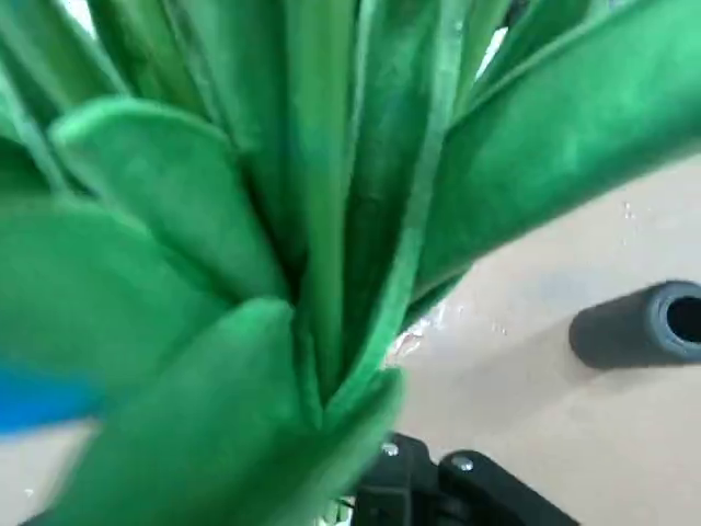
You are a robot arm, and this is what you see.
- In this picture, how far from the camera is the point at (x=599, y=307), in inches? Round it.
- approx. 23 inches
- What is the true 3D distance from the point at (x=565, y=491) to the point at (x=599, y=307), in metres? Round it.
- approx. 0.26 metres
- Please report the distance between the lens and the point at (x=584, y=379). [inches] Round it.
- approx. 25 inches
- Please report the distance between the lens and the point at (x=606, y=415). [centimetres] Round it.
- approx. 61 centimetres
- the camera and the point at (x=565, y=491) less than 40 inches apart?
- yes
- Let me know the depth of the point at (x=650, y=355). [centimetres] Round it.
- approx. 47 centimetres
